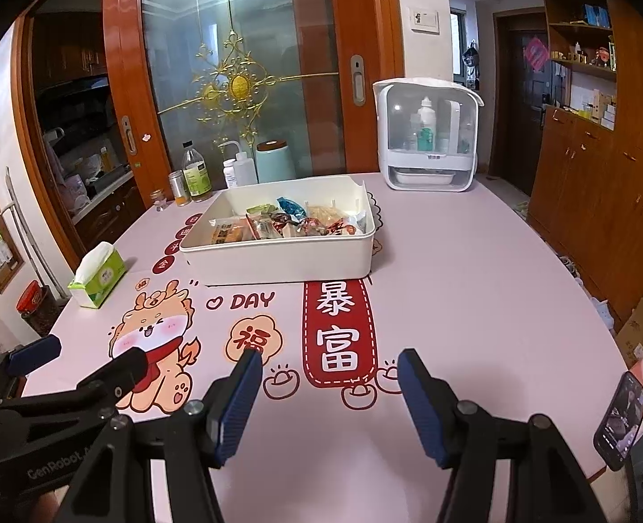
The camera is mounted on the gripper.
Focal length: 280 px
**Question:** Does point (186, 359) sit beyond the 13 cm mark from the camera? Return a boolean.
**Answer:** true

**Question:** is point (360, 479) nearer to camera compared to point (117, 150)
Return a boolean.
**Answer:** true

**Question:** Tell me how far it is between point (490, 141) and point (327, 458). Give it in cm. Round it. Use a full sentence.
**Answer:** From point (490, 141) to point (327, 458) it is 355 cm.

**Question:** Compare the depth of point (422, 349) and point (490, 141); which is closer to the camera? Use a full sentence.
**Answer:** Between point (422, 349) and point (490, 141), the one more in the foreground is point (422, 349).

**Question:** With point (327, 458) as zero, what's the depth of point (536, 120) in cm? Round it. Use a full sentence.
**Answer:** Measured from the camera, point (536, 120) sits behind point (327, 458) by 166 cm.

